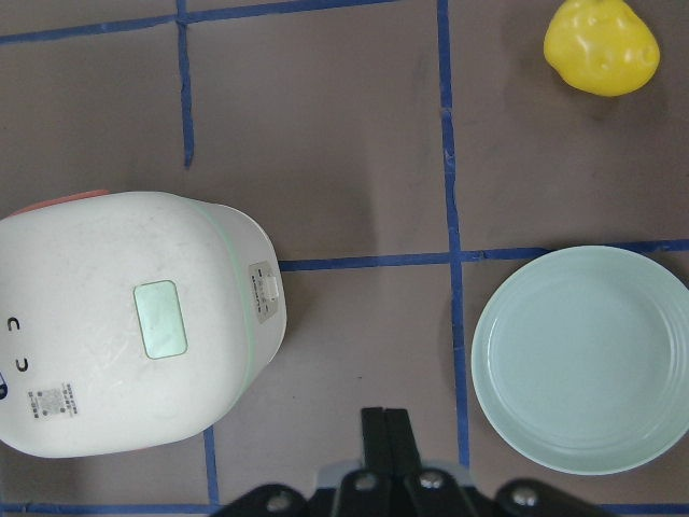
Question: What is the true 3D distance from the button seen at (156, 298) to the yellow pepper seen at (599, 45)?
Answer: 38.1 centimetres

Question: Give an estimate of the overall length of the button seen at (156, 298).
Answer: 4.5 centimetres

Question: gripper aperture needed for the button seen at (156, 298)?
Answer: 2.5 centimetres

